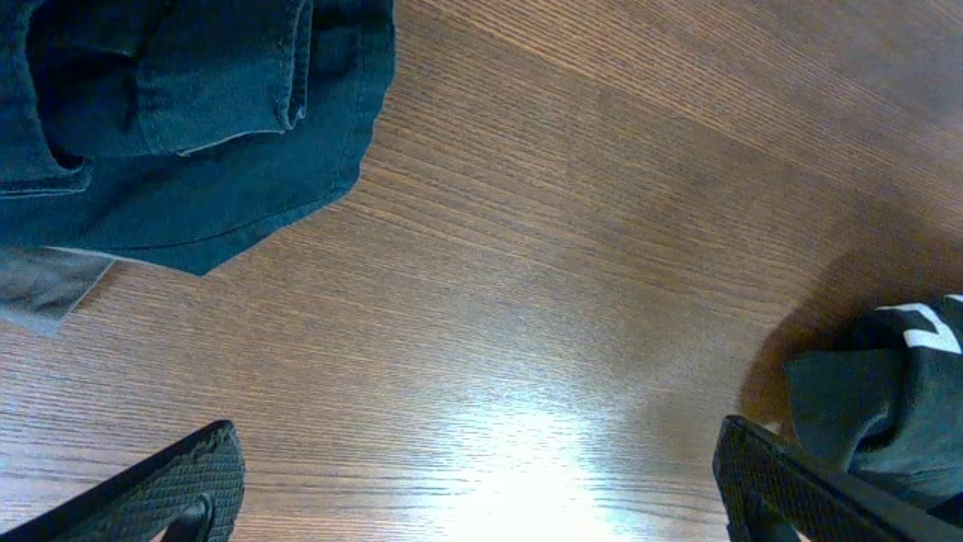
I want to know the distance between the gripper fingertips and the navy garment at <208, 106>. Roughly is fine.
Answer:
104 mm
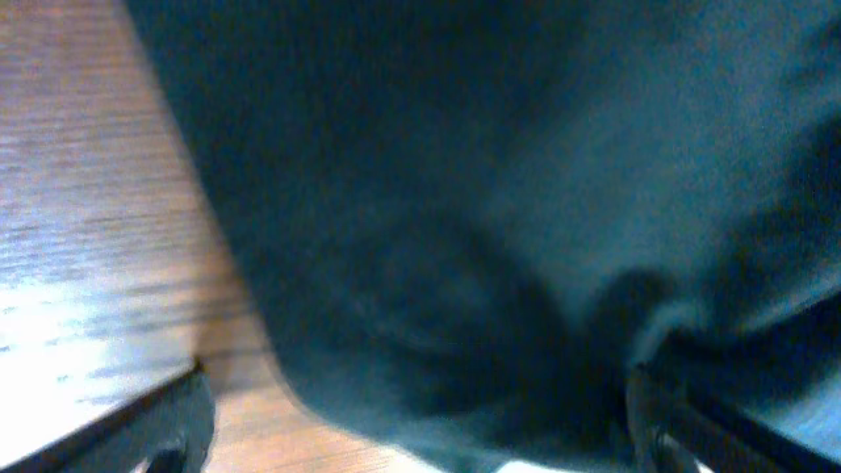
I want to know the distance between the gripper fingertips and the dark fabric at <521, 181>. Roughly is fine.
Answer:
52 mm
